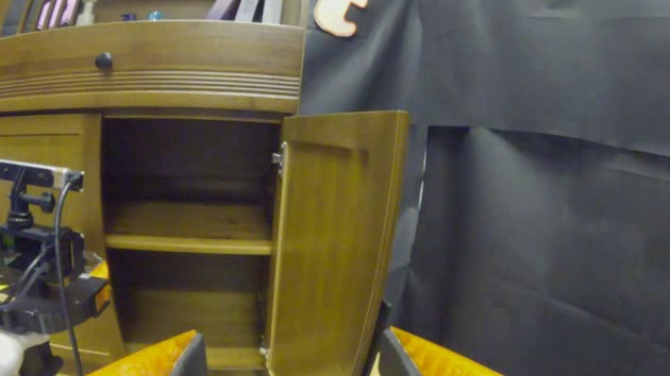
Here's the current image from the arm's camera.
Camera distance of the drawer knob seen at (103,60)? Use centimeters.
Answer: 35.7 cm
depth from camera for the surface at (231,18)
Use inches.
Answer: 24.9 in
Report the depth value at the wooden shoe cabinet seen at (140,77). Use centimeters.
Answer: 39.1 cm
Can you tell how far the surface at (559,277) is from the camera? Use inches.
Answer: 25.8 in
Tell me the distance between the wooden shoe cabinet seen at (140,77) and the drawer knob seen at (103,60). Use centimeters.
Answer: 6.5 cm
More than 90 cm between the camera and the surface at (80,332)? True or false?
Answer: false
